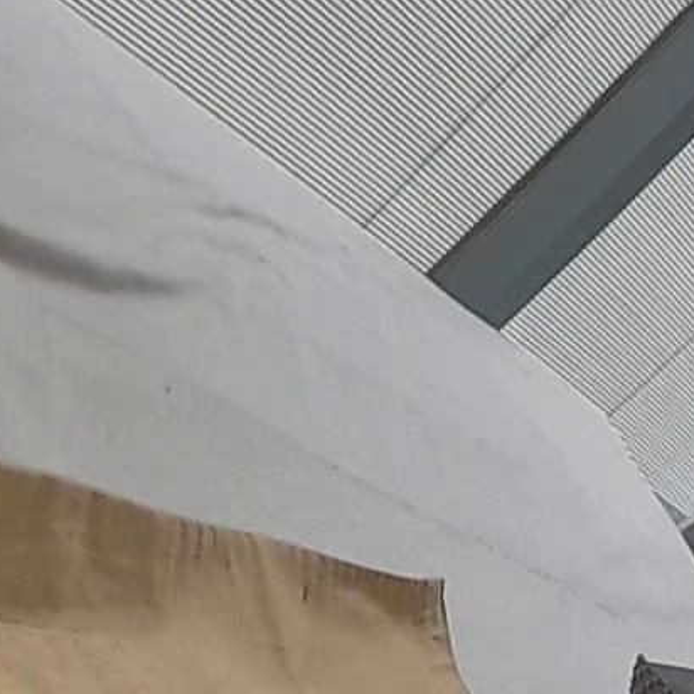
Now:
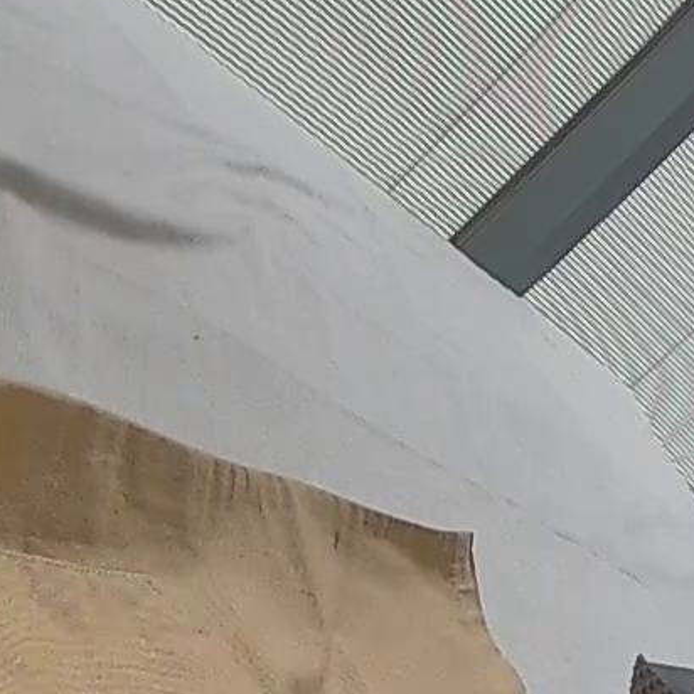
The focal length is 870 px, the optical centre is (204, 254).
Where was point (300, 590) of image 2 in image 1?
[269, 644]
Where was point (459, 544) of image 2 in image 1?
[430, 591]
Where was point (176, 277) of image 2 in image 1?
[149, 324]
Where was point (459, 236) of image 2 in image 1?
[439, 268]
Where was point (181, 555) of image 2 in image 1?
[147, 615]
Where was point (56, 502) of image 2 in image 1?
[20, 571]
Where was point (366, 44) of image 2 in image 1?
[344, 78]
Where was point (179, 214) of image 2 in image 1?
[153, 260]
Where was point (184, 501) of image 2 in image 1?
[150, 562]
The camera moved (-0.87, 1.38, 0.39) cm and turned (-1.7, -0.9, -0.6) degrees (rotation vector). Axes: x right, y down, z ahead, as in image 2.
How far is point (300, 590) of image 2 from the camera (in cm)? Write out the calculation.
Match in image 1: (269, 644)
Lens distortion: too large to triangulate
Estimated depth: about 33.9 cm
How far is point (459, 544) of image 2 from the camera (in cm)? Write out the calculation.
Match in image 1: (430, 591)
Lens distortion: too large to triangulate
Estimated depth: about 47.5 cm
